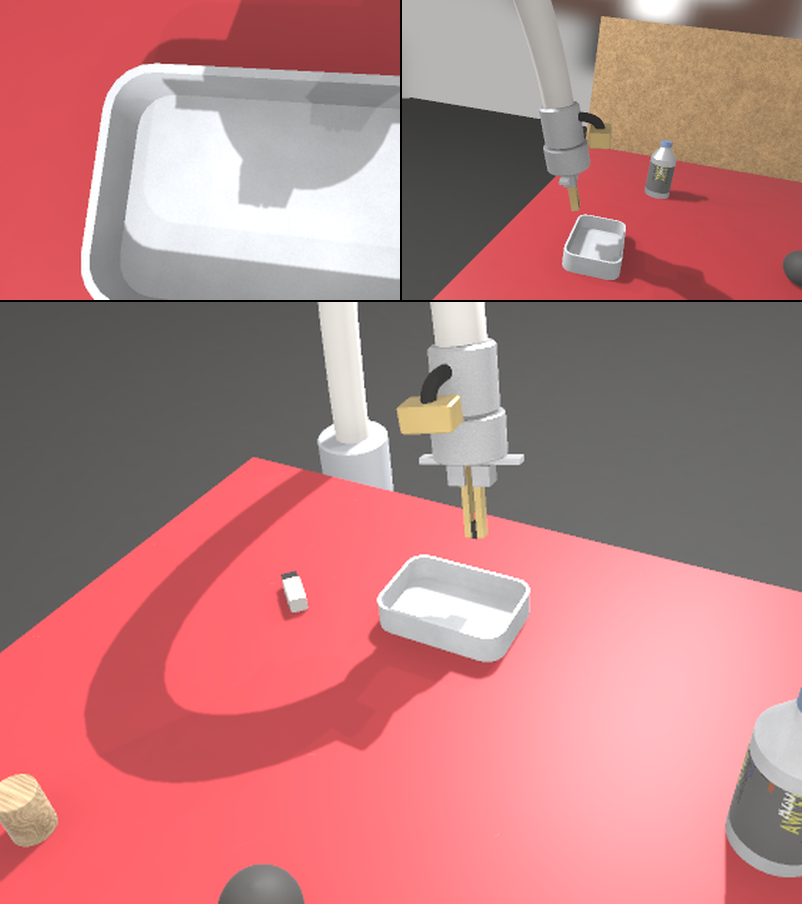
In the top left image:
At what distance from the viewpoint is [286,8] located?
20.2 centimetres

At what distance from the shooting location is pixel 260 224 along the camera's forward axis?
0.184m

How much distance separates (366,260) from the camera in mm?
171

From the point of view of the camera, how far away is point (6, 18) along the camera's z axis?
23.5 cm

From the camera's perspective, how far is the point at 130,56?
216 millimetres
